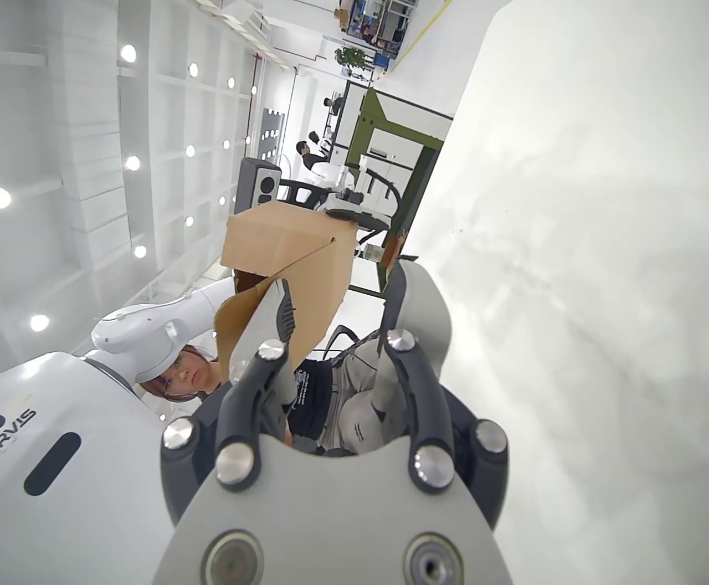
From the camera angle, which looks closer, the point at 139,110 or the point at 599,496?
the point at 599,496

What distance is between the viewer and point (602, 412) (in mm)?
160

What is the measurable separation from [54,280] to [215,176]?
3.353 metres

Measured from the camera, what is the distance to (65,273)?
11.112 feet

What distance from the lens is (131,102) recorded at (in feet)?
11.842

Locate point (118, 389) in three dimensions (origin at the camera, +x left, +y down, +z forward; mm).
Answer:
(315, 155, 367)

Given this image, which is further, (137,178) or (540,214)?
(137,178)

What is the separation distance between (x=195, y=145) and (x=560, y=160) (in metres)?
5.963

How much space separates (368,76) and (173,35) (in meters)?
3.405

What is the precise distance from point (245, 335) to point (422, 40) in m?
4.606

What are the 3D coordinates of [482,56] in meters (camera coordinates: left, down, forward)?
(-0.253, -0.394, 0.435)

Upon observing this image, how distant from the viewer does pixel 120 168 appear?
369.8 cm

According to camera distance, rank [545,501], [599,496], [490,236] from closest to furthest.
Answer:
1. [599,496]
2. [545,501]
3. [490,236]

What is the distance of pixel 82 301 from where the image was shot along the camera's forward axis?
11.823 feet

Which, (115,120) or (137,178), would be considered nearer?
(115,120)

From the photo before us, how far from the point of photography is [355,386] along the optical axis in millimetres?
893

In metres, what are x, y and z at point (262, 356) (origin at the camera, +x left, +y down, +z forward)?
(0.025, 0.024, 0.086)

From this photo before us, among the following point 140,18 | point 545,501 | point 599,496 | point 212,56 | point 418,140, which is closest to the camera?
point 599,496

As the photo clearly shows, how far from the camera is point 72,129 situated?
2.987 meters

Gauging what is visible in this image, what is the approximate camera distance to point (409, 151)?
1.632 metres

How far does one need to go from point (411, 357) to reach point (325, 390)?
86.8 cm

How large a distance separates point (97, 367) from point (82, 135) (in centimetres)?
439.6

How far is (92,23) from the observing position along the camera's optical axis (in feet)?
9.296
